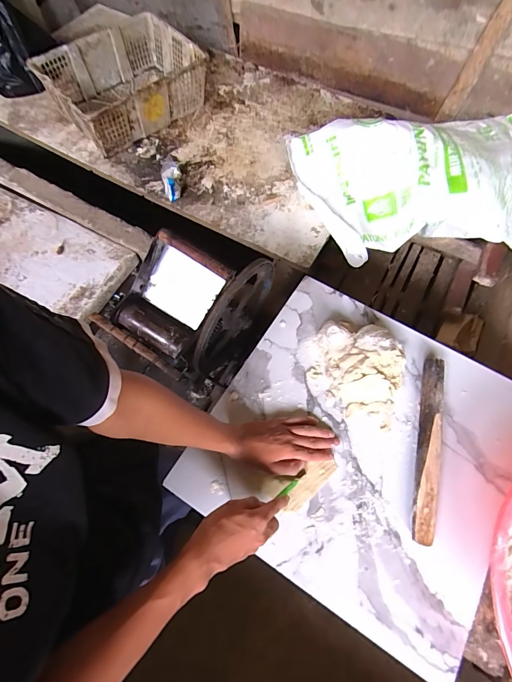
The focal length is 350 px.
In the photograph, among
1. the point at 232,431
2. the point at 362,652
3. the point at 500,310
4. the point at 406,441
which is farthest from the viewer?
the point at 362,652

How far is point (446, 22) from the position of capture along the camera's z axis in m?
1.074

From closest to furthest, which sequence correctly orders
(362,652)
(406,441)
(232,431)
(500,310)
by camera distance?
(232,431), (406,441), (500,310), (362,652)

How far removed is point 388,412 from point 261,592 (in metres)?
1.081

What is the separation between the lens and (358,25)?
1149 mm

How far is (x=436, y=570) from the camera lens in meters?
0.529

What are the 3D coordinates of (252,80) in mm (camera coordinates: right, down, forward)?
(-12, -966, 1289)

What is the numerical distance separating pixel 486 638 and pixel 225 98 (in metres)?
1.569

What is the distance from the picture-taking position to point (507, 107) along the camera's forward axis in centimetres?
117.8

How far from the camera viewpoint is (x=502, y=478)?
0.579 meters

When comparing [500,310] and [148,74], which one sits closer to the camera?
[500,310]

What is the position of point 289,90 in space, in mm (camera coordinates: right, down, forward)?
(122, -908, 1258)

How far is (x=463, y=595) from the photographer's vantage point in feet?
1.694

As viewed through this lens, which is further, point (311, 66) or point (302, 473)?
point (311, 66)

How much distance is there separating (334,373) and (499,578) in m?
0.344

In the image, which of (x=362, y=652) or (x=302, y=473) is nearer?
(x=302, y=473)

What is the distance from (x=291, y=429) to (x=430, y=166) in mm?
798

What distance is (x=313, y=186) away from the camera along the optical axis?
1009 mm

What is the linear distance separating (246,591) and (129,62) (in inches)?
76.95

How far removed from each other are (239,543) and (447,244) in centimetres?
103.8

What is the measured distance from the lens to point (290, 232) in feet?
3.370

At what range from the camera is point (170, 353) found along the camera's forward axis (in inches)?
25.98

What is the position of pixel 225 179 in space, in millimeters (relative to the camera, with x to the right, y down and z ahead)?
(-95, -509, 1095)
